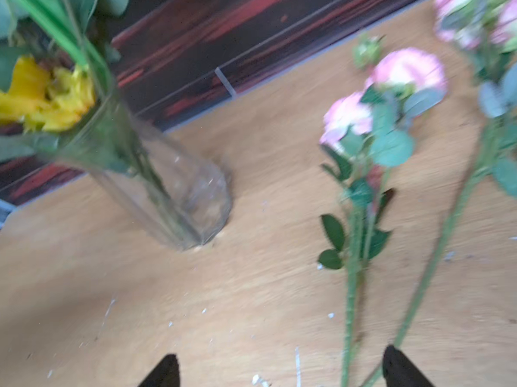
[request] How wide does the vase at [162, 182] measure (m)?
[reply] ~0.087 m
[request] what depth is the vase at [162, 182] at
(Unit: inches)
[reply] ~12.3 in
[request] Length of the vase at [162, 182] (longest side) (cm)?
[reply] ~17.7 cm
